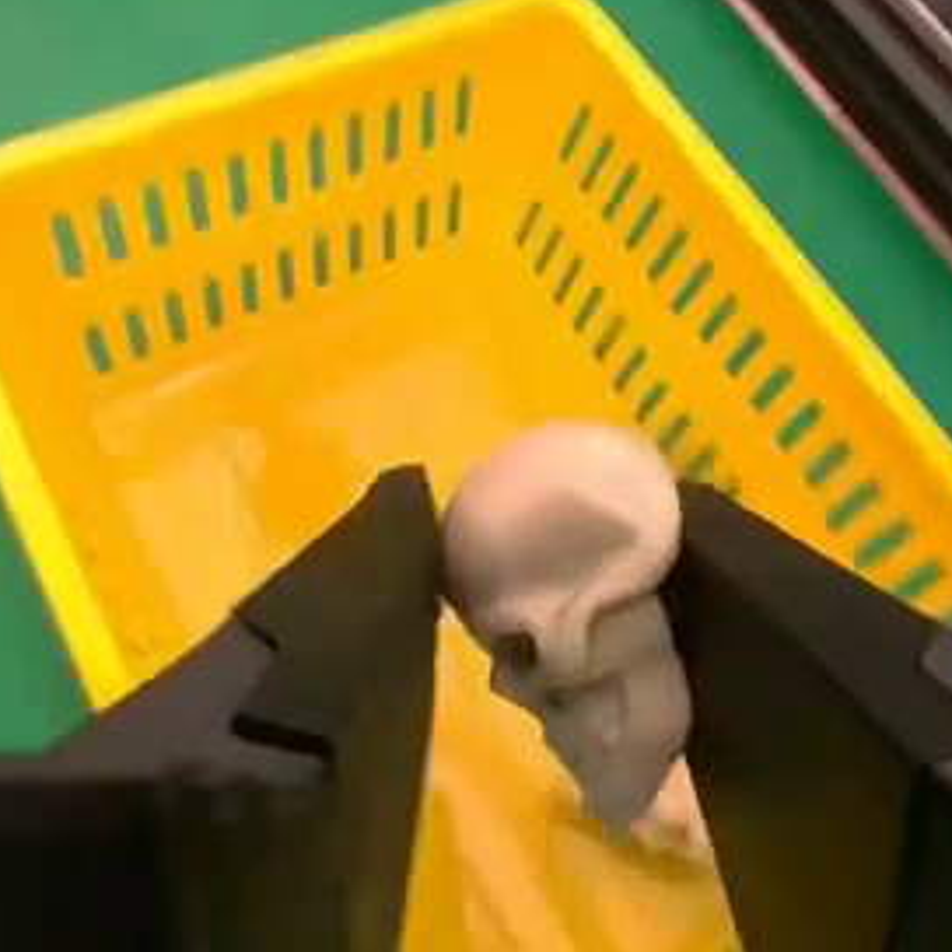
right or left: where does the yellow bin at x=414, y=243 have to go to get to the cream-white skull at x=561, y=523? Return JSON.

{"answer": "right"}

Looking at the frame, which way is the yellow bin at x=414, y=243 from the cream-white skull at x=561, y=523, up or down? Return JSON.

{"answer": "up"}

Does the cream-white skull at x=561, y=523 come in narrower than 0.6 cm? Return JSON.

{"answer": false}

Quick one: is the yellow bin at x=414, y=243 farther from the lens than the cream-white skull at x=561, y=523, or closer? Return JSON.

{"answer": "farther"}

